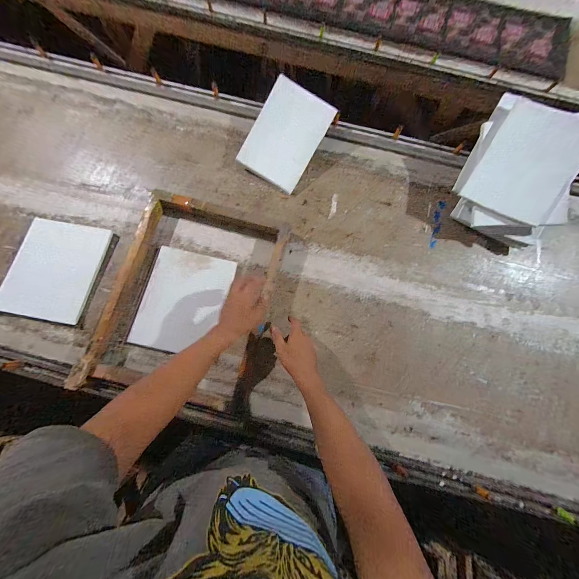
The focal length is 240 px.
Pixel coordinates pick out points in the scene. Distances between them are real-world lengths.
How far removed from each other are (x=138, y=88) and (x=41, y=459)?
979mm

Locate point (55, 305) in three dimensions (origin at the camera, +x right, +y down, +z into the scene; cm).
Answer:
(-61.4, 4.2, 63.9)

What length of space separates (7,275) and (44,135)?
1.419 feet

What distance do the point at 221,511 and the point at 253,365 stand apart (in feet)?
1.113

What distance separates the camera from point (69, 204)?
0.690 meters

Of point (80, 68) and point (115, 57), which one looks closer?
point (80, 68)

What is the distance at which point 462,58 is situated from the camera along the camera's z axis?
2.883 feet

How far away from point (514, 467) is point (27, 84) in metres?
1.716

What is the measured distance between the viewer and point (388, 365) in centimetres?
63.5

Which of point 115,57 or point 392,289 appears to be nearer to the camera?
point 392,289

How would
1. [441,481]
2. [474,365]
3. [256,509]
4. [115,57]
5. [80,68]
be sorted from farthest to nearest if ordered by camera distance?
[115,57] > [80,68] > [474,365] > [441,481] > [256,509]

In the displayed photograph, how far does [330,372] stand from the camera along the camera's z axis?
633 millimetres

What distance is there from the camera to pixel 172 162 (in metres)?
0.742

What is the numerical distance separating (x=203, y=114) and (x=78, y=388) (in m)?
0.826

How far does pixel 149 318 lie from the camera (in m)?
0.636

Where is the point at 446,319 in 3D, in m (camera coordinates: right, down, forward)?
(0.427, 0.083, 0.663)

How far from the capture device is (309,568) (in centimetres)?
25.7

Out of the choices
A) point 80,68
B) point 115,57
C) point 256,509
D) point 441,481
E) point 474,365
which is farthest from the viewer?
point 115,57

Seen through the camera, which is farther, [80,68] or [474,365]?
[80,68]

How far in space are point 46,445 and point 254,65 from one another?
1.285 meters

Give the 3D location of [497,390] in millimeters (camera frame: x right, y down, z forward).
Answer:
(535, 260, 626)

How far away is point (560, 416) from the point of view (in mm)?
601

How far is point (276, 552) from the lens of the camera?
251mm
